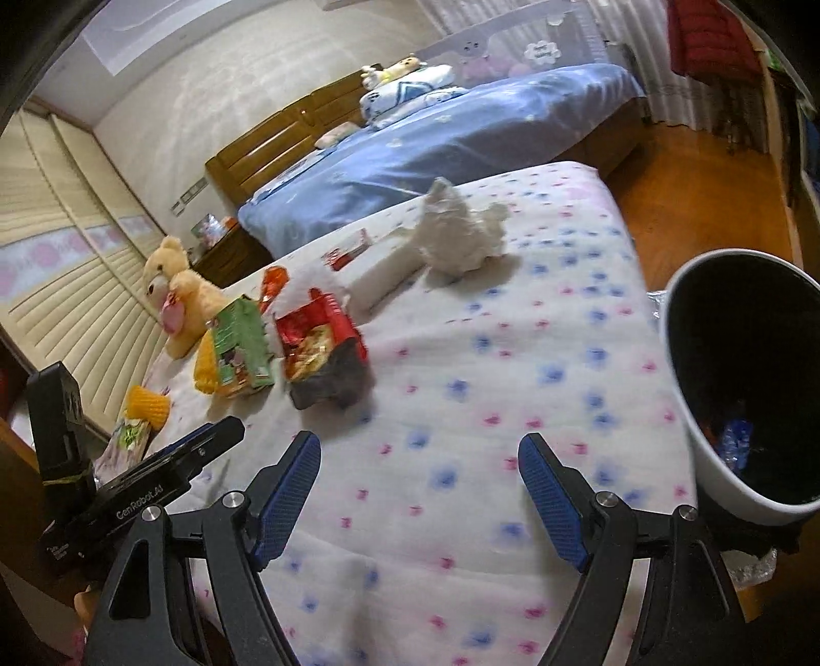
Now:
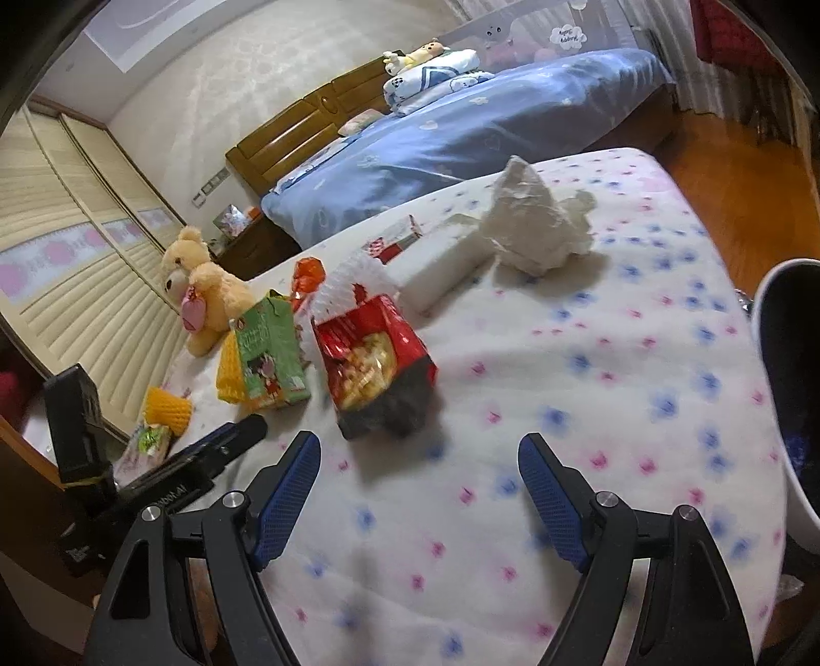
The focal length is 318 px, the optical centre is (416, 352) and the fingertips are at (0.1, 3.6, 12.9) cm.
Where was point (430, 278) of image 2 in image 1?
[370, 281]
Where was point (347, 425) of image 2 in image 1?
[298, 398]
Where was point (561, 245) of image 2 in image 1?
[476, 250]
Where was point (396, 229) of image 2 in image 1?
[350, 241]
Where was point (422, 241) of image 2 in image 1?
[368, 251]
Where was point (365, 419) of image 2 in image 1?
[312, 393]
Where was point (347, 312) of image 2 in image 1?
[300, 308]
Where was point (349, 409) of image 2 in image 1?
[295, 380]
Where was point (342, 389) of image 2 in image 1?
[292, 367]
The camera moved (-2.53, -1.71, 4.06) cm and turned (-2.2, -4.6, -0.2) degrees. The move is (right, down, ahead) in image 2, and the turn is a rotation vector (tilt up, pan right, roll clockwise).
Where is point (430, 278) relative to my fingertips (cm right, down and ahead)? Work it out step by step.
In image 1: (370, 281)
Lens distortion: small
Without the rotation = (370, 281) rotated by (2.2, 4.6, 0.2) degrees = (396, 269)
Disparity in x = 396 − 430 = -34 px
Pixels from centre = 396 − 416 = -20 px
Depth = (focal length × move right − pixels from centre × move ahead) ÷ disparity = (318 × (-2.53) − (-20) × 4.06) ÷ (-34) = (-804.54 − (-81.2)) ÷ (-34) = -723.34 ÷ (-34) = 21.3 cm
Right of the camera = (x − centre x) × depth ÷ focal length = (430 − 416) × 21.3 ÷ 318 = 0.9 cm
Down from the camera = (y − centre y) × depth ÷ focal length = (278 − 352) × 21.3 ÷ 318 = -5.0 cm
Offset = (right, down, depth) − fingertips = (0.9, -5.0, 21.3) − (0.1, 3.6, 12.9) = (0.8, -8.6, 8.4) cm
Between the fingers? no
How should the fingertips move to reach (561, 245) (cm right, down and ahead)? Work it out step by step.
In image 1: (476, 250)
Lens distortion: too large to triangulate
Estimated depth ≈ 16.2 cm
Right of the camera ≈ 8.4 cm
Down from the camera ≈ -6.2 cm
Offset = (right, down, depth) − fingertips = (8.4, -6.2, 16.2) − (0.1, 3.6, 12.9) = (8.3, -9.8, 3.3) cm
Between the fingers? no
